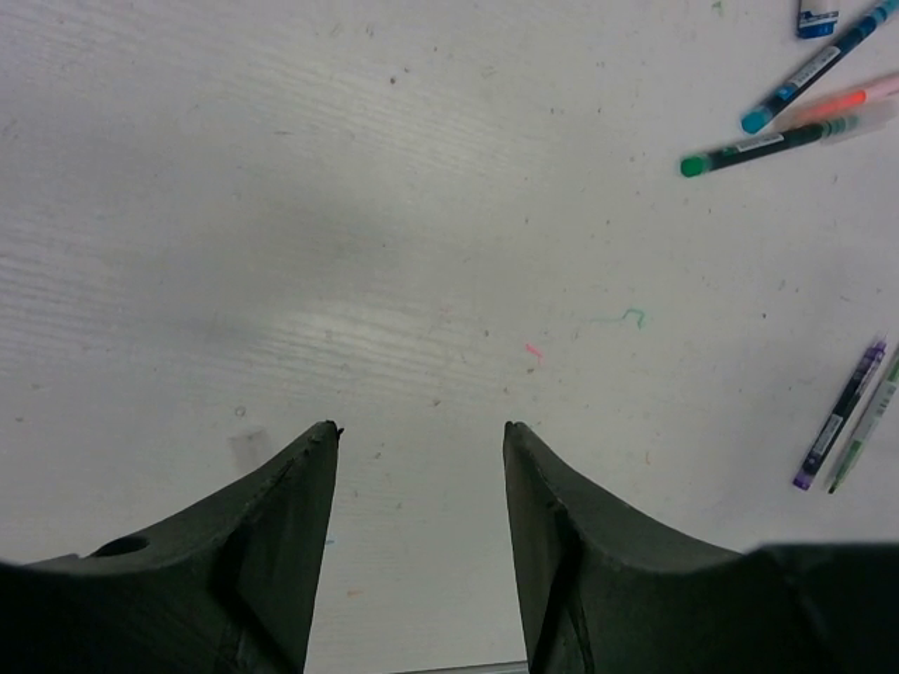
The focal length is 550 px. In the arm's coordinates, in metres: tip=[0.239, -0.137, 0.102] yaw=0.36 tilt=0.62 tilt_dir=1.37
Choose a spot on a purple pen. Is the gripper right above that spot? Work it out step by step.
Purple pen: pixel (863, 375)
Where the gripper would land: (356, 330)
Error right in the image ≈ 0.347 m
Error up in the image ≈ -0.070 m
Image right, in the arm's axes = (cos(yaw), sin(yaw)) = (cos(0.36), sin(0.36)) = (0.936, 0.352)
Image up, in the arm's axes = (-sin(yaw), cos(yaw)) = (-0.352, 0.936)
Move = error right * image right + error up * image up = 0.347 * (0.936, 0.352) + (-0.070) * (-0.352, 0.936) = (0.349, 0.057) m
Goal = tip + move = (0.239, -0.137) + (0.349, 0.057) = (0.588, -0.080) m
Distance to move = sqrt(0.349^2 + 0.057^2) = 0.354 m
Lined up (within 0.02 m)? 0.354 >= 0.02, so no
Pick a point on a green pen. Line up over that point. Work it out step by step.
Green pen: pixel (850, 457)
Where the gripper would land: (356, 330)
Error right in the image ≈ 0.361 m
Error up in the image ≈ -0.137 m
Image right, in the arm's axes = (cos(yaw), sin(yaw)) = (cos(0.36), sin(0.36)) = (0.936, 0.352)
Image up, in the arm's axes = (-sin(yaw), cos(yaw)) = (-0.352, 0.936)
Move = error right * image right + error up * image up = 0.361 * (0.936, 0.352) + (-0.137) * (-0.352, 0.936) = (0.386, -0.001) m
Goal = tip + move = (0.239, -0.137) + (0.386, -0.001) = (0.625, -0.138) m
Distance to move = sqrt(0.386^2 + (-0.001)^2) = 0.386 m
Lined up already (within 0.02 m)? 0.386 >= 0.02, so no
